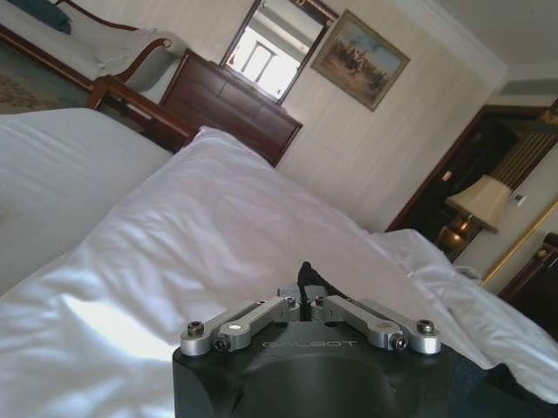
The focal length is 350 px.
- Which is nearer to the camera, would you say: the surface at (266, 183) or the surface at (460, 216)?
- The surface at (266, 183).
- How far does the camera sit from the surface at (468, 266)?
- About 2.43 m.
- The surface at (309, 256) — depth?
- About 0.84 m.
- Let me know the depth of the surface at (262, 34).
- About 3.18 m.
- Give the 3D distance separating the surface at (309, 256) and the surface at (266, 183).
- About 0.47 m.
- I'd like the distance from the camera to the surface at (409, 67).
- About 3.39 m.
